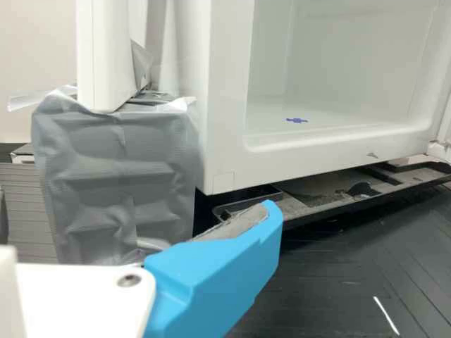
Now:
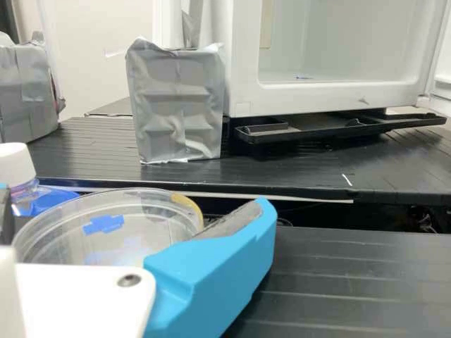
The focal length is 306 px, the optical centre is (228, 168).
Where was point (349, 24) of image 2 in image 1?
[342, 50]
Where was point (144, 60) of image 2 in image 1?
[64, 128]
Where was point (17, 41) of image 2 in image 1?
out of view
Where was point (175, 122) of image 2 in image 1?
[120, 215]
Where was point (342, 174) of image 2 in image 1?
[373, 294]
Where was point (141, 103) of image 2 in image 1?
[61, 193]
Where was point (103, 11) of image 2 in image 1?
[47, 13]
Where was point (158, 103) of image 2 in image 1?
[90, 191]
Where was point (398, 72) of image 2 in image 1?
[406, 114]
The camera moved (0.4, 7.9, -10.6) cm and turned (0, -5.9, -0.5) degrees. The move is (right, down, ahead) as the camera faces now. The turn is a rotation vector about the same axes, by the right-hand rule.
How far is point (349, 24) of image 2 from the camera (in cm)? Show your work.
In image 1: (342, 50)
Lens distortion: small
Without the rotation = (342, 50) rotated by (0, 5.9, 0.5) degrees = (381, 46)
Disparity in x = 381 - 349 = 32 px
Pixels from centre = 381 - 228 = 153 px
Depth = (focal length * move right - pixels from centre * move ahead) / disparity = (306 * 0.4 - 153 * (-10.6)) / 32 = (122.4 - (-1621.8)) / 32 = 1744.2 / 32 = 54.5 cm
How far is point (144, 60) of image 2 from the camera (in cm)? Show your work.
In image 1: (64, 128)
Lens distortion: small
Without the rotation = (64, 128) rotated by (0, 5.9, 0.5) degrees = (103, 129)
Disparity in y = 129 - 60 = 69 px
Pixels from centre = 129 - 168 = -39 px
Depth = (focal length * move down - pixels from centre * move ahead) / disparity = (306 * 7.9 - (-39) * (-10.6)) / 69 = (2417.4 - 413.4) / 69 = 2004 / 69 = 29.0 cm
